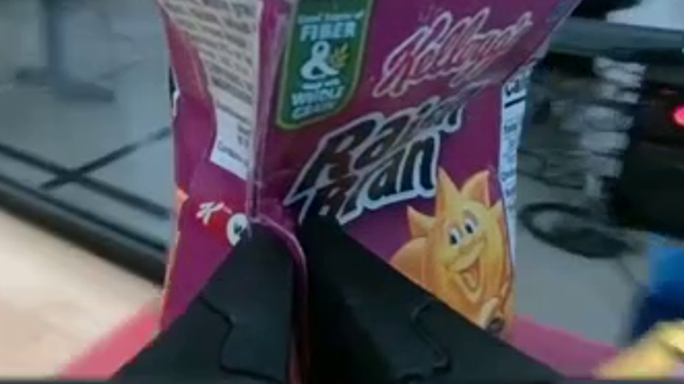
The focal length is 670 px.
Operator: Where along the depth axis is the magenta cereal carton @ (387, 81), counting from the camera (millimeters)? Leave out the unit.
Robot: 102
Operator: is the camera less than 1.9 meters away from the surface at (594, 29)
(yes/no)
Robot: no
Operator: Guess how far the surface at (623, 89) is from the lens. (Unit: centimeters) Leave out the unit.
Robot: 264
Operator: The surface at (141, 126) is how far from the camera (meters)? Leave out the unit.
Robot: 2.69
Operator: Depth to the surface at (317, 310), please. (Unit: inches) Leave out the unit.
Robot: 3
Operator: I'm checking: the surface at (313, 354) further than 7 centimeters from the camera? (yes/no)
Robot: yes
